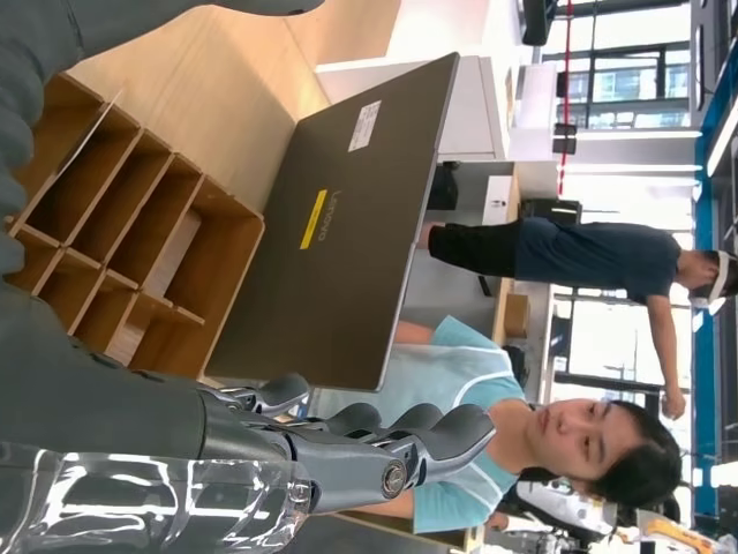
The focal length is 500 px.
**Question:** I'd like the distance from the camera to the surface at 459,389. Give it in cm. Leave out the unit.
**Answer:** 94

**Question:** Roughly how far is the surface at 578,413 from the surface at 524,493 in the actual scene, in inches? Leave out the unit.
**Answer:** 53

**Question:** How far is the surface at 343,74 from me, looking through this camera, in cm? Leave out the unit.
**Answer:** 70

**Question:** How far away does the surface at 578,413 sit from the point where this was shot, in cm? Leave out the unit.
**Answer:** 84

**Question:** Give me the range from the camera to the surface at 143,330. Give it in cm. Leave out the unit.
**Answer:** 36

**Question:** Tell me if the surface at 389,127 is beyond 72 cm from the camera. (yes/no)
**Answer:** no

